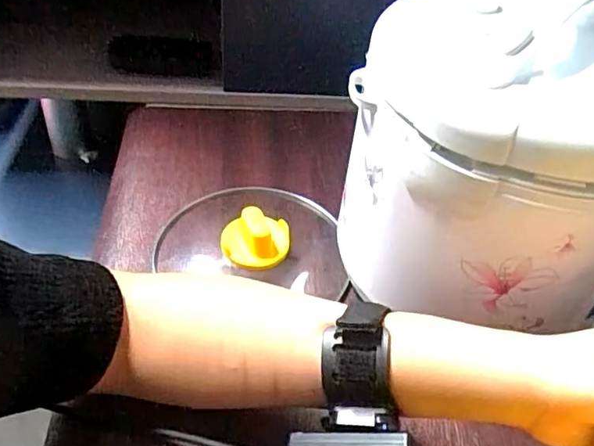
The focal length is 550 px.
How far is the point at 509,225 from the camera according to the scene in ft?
0.958

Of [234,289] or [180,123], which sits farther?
[180,123]

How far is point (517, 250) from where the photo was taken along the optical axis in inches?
11.82

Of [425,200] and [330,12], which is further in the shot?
[330,12]

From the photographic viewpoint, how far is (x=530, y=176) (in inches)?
10.60

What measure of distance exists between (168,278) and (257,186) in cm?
20.0

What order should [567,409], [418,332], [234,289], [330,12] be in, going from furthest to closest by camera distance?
[330,12] > [234,289] > [418,332] > [567,409]

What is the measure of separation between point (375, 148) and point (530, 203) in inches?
3.80

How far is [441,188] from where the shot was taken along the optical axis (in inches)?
11.81

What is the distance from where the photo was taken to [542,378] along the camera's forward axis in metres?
0.260

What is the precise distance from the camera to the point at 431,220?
32.6cm

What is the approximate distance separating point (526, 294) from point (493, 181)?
86 millimetres

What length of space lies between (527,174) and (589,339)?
3.43 inches

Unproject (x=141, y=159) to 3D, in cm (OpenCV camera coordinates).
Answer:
(-15.3, -6.3, 54.9)

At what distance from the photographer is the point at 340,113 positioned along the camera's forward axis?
24.97 inches

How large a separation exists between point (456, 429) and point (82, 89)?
1.658ft

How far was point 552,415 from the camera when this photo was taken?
264 mm

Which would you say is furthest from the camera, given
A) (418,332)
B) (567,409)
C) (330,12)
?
(330,12)

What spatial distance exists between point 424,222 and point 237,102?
13.90 inches

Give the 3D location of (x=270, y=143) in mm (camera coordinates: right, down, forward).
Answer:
(-28, -85, 592)

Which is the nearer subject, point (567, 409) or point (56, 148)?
point (567, 409)

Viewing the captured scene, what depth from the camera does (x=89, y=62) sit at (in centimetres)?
64.2

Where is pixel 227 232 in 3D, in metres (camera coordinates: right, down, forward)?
(-0.055, 0.007, 0.443)
